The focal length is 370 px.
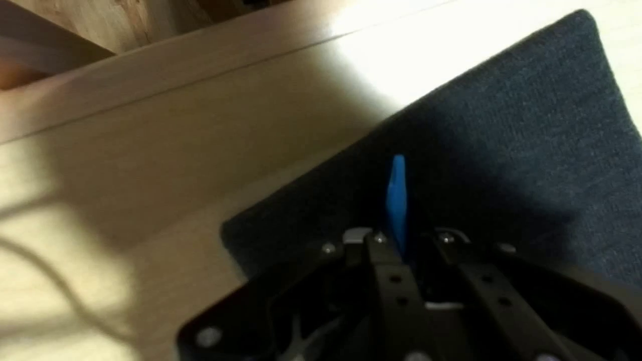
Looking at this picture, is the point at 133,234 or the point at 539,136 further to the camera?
the point at 133,234

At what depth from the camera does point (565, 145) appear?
0.17m

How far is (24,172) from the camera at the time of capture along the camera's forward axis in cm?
18.4

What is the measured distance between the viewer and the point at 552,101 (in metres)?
0.17

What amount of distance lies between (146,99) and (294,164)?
0.258 feet

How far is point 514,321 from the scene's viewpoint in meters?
0.08

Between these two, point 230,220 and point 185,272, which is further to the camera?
point 185,272

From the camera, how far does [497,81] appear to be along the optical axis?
164mm

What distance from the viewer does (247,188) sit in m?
0.19

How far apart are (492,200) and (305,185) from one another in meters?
0.09

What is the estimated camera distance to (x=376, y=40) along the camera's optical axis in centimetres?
17.9

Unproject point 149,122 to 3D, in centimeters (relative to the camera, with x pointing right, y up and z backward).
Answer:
(-8.6, 3.0, -18.2)

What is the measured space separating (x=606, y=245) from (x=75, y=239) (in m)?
0.27

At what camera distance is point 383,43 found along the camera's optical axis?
17.9 cm

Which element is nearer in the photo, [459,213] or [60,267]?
[459,213]

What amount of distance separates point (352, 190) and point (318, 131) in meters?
0.04

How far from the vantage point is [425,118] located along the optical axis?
16.5cm

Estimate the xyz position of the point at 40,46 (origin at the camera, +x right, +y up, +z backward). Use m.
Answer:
(-0.144, 0.069, -0.188)

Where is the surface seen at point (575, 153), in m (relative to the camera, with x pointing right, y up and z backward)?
(0.117, 0.013, -0.171)

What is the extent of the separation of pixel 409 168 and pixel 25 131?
0.612ft

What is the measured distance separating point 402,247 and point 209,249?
0.10 m
